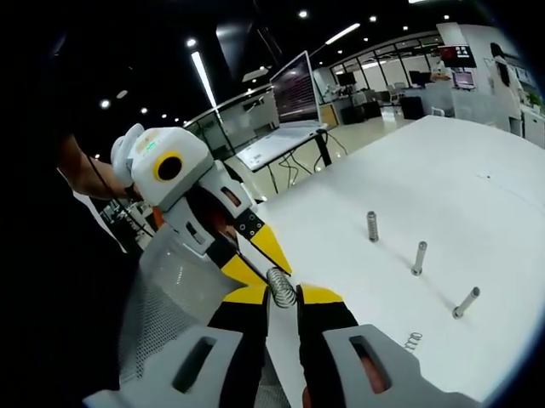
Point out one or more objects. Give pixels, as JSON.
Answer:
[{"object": "loose spring", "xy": [413, 341]}]

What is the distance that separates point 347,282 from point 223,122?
6037 mm

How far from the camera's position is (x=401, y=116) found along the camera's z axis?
330.0 cm

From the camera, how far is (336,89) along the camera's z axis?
4.225 m

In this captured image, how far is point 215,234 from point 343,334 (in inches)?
5.25

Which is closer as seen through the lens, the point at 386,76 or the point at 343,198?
the point at 343,198

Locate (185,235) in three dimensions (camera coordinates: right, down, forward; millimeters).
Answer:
(-88, 26, 151)

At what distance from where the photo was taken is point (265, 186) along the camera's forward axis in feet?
8.953

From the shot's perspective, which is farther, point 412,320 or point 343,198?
point 343,198

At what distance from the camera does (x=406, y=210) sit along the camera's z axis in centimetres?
28.7

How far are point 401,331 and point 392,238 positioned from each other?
0.158 meters

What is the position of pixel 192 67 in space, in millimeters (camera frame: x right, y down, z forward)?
(-2108, -3421, 3011)

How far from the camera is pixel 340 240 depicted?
31.1cm

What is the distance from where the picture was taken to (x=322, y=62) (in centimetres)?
438.4

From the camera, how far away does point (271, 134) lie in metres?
0.737

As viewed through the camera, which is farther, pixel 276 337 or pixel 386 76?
pixel 386 76

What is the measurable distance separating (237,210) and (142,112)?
5446mm

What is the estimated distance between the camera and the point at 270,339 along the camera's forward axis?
0.665 feet
